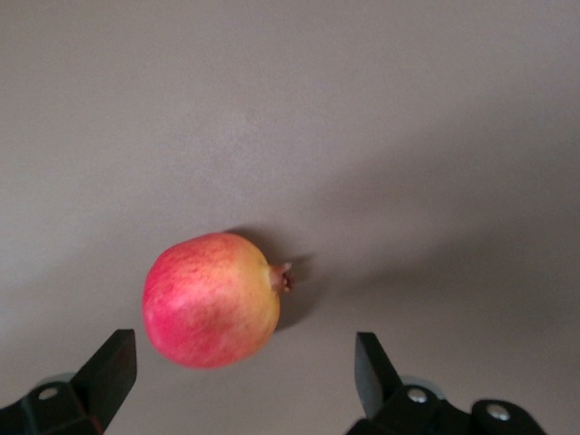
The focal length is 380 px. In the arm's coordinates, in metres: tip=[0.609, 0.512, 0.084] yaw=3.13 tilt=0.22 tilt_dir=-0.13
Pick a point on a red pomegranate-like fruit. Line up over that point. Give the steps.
Red pomegranate-like fruit: at (214, 300)
Where the gripper would land: (263, 315)
Gap right in the picture ≈ -0.022 m
Gap up in the picture ≈ 0.011 m
Picture right, in the arm's axes = (cos(yaw), sin(yaw)) = (cos(3.13), sin(3.13)) = (-1.000, 0.012)
Picture up, in the arm's axes = (-sin(yaw), cos(yaw)) = (-0.012, -1.000)
Move = gap right × picture right + gap up × picture up = -0.022 × (-1.000, 0.012) + 0.011 × (-0.012, -1.000) = (0.022, -0.011) m
Target = tip + move = (0.609, 0.512) + (0.022, -0.011) = (0.631, 0.501) m
Length of the move = √(0.022² + (-0.011)²) = 0.025 m
Already lined up (within 0.02 m)? 0.025 ≥ 0.02, so no
